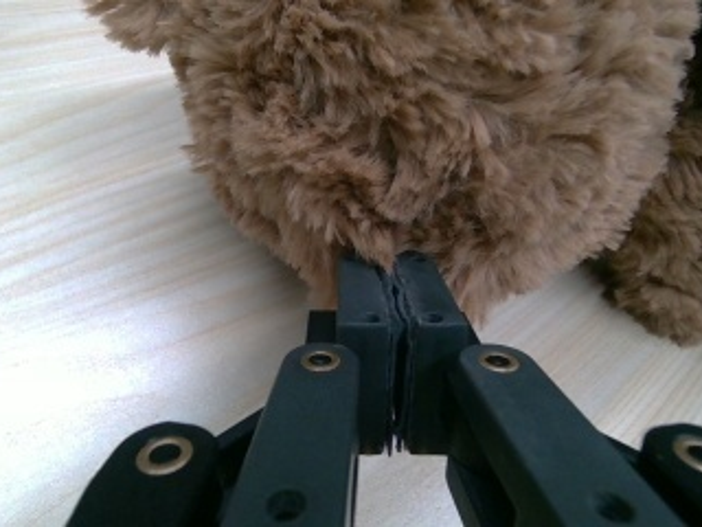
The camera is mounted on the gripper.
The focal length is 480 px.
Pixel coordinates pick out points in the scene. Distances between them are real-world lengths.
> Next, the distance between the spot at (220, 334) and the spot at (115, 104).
116 mm.
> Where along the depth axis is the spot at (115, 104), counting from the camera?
194 mm.
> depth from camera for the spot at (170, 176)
178 mm.
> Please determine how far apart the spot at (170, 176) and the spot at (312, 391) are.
138 mm.
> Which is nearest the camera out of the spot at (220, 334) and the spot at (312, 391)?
The spot at (312, 391).
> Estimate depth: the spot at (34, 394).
121 mm.
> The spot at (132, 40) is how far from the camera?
97 mm.
